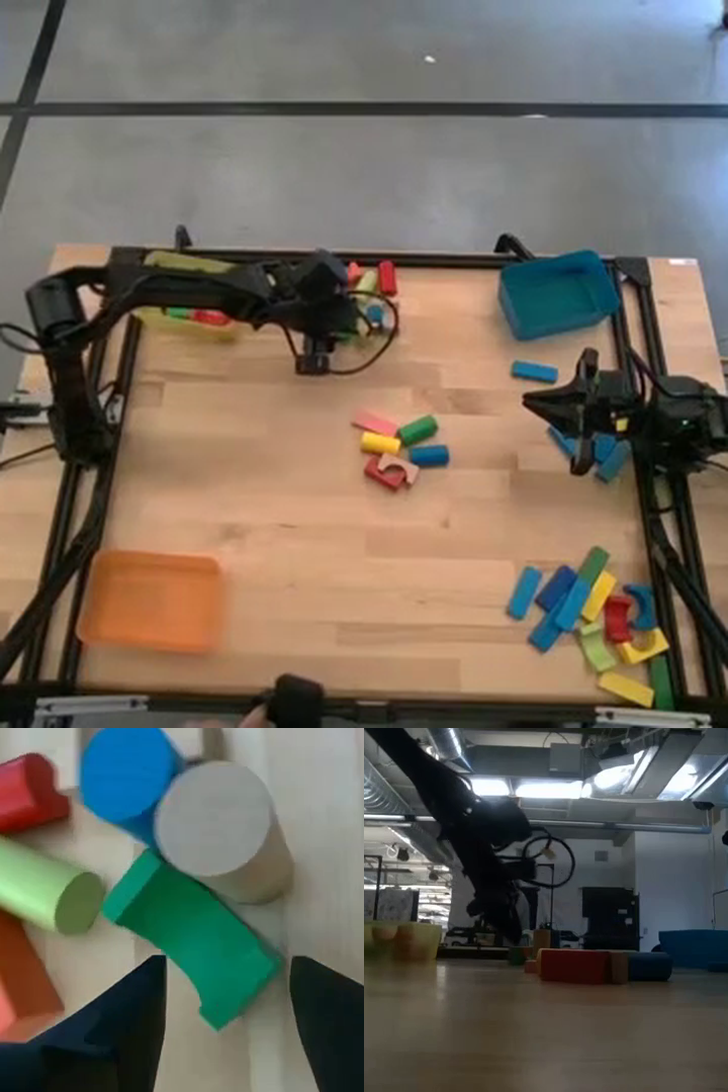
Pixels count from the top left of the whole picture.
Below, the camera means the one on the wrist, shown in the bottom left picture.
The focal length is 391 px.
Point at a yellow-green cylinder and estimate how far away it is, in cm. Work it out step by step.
Pixel: (24, 882)
Edge pixels: (14, 914), (40, 852)
Span in the image = √((40 − 14)² + (914 − 852)²) = 67 px
Physical span ≈ 2.7 cm
Depth = focal length × physical span / span in the image = 391 × 2.7 / 67 = 15.8 cm
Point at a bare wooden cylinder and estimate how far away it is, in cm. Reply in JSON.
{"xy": [216, 822], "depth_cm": 9.4}
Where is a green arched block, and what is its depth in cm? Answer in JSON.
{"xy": [192, 936], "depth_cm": 13.3}
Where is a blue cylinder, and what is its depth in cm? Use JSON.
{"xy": [126, 768], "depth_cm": 10.4}
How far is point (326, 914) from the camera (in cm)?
14.0
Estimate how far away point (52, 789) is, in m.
0.172
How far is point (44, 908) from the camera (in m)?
0.149
